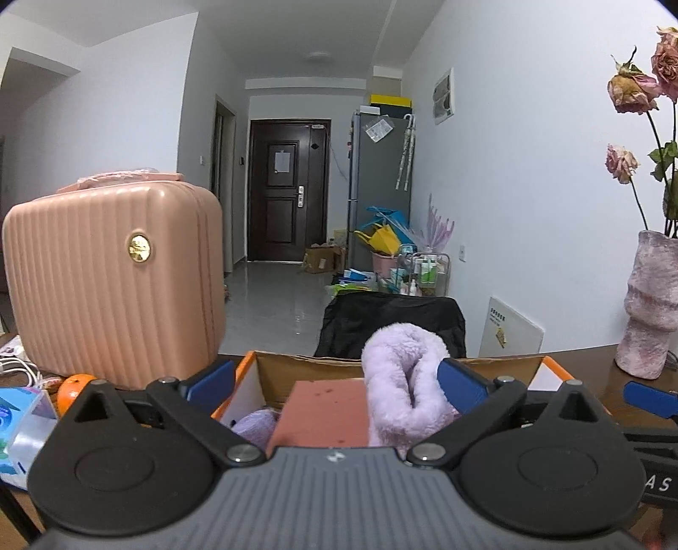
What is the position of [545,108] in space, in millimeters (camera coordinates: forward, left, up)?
(830, -749, 628)

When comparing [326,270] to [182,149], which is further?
[326,270]

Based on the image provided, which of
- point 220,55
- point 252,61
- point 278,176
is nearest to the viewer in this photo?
point 220,55

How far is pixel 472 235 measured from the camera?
5.066 ft

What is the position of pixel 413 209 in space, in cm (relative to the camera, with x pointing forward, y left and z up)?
(266.2, -66.4, 64.4)

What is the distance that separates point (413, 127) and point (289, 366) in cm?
279.6

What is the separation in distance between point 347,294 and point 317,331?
1.338 meters

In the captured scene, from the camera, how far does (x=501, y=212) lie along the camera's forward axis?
1.246m

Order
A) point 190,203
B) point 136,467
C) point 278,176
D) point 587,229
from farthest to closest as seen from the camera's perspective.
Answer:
point 278,176 > point 587,229 > point 190,203 > point 136,467

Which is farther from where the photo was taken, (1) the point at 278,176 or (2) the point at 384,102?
(1) the point at 278,176

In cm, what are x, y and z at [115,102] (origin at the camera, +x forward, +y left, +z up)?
(192.3, 194.7, 158.4)

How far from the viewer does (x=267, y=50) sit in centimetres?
278.9

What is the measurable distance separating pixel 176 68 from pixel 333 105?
8.365 ft

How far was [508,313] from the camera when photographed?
1.158m

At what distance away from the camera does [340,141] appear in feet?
13.713

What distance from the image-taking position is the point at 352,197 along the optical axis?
9.027 ft

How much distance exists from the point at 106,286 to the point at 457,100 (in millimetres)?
1987

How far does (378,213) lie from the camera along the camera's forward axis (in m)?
2.612

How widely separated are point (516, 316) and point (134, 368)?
123.4 cm

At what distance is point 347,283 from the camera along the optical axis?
266.6cm

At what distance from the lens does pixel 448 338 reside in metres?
1.037

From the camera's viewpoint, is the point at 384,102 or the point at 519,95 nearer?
the point at 519,95

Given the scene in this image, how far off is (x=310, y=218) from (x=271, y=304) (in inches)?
77.31
